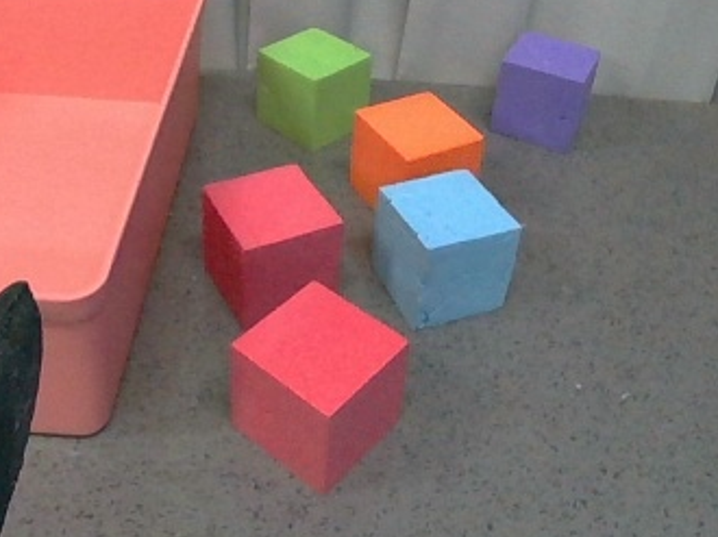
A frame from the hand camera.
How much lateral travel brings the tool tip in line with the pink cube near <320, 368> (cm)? 0.8 cm left or so.
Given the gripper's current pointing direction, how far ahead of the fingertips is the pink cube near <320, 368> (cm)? Estimated 20.8 cm.
